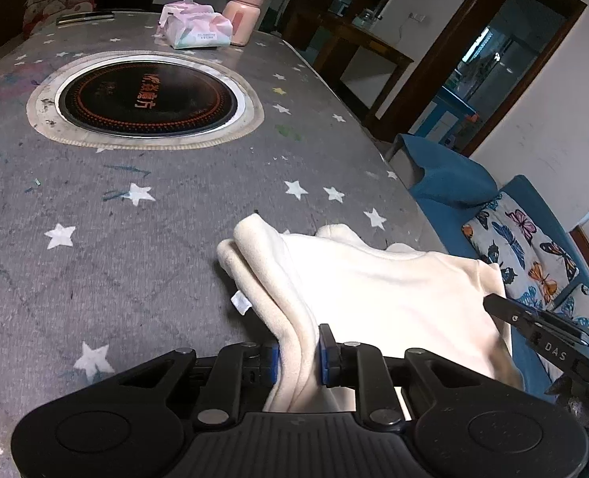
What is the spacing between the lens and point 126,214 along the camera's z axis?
0.18 meters

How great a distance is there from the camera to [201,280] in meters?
0.18

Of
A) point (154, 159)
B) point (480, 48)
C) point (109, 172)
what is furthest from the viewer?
point (480, 48)

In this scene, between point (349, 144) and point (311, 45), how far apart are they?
3.82 meters

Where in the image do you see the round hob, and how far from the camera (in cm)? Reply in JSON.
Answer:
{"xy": [146, 97], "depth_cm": 29.7}

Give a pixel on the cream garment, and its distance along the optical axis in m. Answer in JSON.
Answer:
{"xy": [377, 291], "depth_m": 0.201}

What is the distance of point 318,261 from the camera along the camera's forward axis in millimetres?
191

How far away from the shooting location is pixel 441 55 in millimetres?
1768

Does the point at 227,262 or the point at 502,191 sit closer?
the point at 227,262

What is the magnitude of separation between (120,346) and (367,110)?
2735 mm

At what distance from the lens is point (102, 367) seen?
120 mm

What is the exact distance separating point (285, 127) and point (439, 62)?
2.25m

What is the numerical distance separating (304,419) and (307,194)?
0.794ft

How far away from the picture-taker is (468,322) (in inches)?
8.50

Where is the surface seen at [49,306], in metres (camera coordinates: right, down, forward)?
(-0.142, 0.035, 0.123)

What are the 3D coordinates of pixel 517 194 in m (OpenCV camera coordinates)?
(1.183, -0.263, 1.231)

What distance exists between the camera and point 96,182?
0.624ft

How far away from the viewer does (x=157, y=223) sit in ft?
0.63

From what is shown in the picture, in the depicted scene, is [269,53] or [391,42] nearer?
[269,53]
